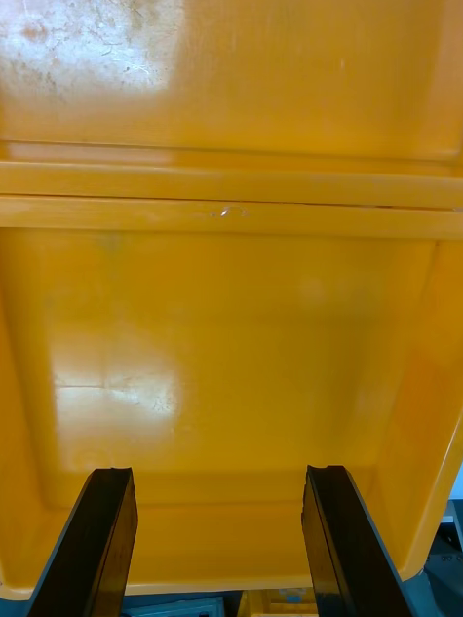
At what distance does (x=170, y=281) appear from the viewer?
0.858ft

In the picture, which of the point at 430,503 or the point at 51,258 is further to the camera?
the point at 430,503

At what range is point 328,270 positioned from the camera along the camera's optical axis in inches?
10.57

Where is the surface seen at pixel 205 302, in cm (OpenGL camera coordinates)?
(-1.9, 0.4, -27.0)

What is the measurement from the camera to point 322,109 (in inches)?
8.87

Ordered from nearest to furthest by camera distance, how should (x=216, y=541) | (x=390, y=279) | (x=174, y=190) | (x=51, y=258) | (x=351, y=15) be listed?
(x=174, y=190) → (x=351, y=15) → (x=51, y=258) → (x=390, y=279) → (x=216, y=541)

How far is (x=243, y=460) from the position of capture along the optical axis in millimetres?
338

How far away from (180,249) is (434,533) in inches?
11.47

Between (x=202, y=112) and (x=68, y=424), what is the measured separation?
0.829 feet

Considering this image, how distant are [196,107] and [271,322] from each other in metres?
0.150

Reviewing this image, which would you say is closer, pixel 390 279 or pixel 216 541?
pixel 390 279

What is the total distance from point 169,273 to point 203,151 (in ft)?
0.267

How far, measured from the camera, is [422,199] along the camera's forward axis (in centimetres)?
18.7

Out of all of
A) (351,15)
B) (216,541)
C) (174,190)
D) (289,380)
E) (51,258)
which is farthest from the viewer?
(216,541)

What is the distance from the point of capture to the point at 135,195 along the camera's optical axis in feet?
0.576

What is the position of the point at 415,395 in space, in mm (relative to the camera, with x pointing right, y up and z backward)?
(141, -66, -297)

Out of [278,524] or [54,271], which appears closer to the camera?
[54,271]

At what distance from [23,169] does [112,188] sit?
39 mm

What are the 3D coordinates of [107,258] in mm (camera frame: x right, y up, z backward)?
(-82, 33, -251)

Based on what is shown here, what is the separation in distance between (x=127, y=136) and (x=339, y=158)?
0.131 metres

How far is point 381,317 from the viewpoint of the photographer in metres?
0.288

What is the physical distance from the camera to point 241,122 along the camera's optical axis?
224 millimetres

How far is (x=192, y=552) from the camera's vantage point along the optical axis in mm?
321
